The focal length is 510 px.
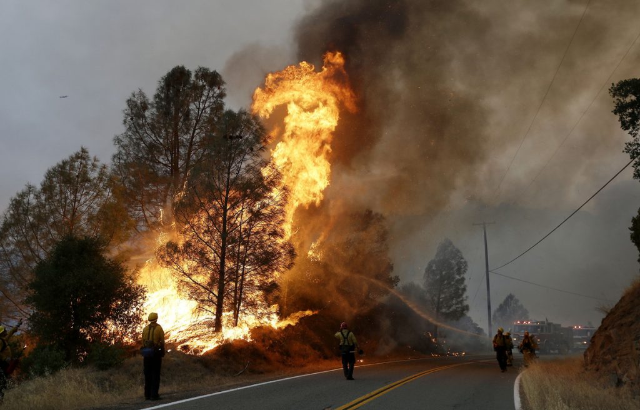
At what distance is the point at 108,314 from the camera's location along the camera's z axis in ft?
66.0

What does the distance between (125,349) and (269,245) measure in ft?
23.9

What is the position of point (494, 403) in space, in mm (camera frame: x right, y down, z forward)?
(3834, 4371, 11242)

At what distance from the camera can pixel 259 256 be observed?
22781mm

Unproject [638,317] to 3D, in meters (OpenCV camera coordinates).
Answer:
(9.48, 3.34, 15.20)

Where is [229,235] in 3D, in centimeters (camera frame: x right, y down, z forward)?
(-405, 136, 2288)

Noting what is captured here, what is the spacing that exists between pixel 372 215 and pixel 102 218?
19.2 metres

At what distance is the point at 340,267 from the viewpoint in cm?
3544

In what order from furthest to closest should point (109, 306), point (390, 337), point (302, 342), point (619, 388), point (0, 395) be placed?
point (390, 337), point (302, 342), point (109, 306), point (619, 388), point (0, 395)

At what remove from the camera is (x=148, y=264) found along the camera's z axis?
1174 inches

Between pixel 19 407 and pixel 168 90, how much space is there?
28.4 metres

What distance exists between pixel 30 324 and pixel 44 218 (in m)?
14.4

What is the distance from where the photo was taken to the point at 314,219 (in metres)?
30.9

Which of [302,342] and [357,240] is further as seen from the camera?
[357,240]

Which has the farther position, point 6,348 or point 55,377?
point 55,377

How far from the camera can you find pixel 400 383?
47.7ft

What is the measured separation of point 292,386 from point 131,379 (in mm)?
4746

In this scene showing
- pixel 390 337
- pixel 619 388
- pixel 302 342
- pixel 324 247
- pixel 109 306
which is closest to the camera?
pixel 619 388

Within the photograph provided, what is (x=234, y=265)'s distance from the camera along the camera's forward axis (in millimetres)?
22828

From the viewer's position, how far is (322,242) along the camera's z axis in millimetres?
31969

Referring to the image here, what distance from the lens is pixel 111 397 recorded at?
11.6m

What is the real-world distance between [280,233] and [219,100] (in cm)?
1594

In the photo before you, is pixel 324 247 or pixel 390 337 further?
pixel 390 337
